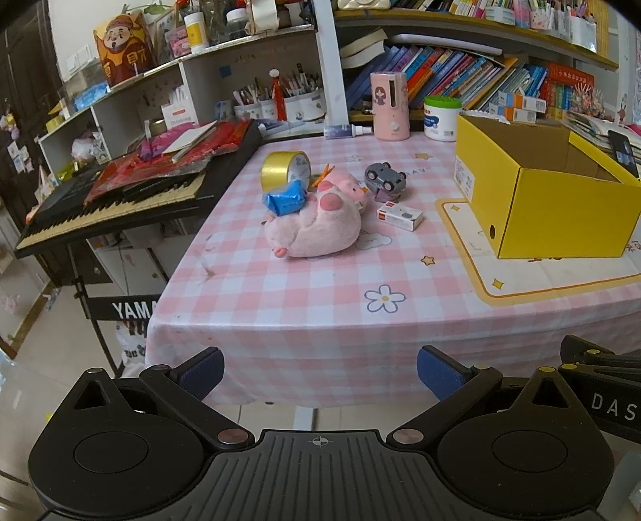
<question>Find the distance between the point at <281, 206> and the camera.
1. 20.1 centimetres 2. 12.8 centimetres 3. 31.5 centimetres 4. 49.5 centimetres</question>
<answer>3. 31.5 centimetres</answer>
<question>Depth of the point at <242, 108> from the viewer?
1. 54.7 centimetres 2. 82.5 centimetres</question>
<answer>2. 82.5 centimetres</answer>
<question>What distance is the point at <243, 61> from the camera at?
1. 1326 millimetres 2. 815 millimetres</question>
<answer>2. 815 millimetres</answer>
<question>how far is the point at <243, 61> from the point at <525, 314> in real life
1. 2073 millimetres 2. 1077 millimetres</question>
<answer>2. 1077 millimetres</answer>
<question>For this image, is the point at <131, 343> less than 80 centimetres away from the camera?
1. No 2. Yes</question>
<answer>1. No</answer>
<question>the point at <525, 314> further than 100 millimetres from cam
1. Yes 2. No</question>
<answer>1. Yes</answer>
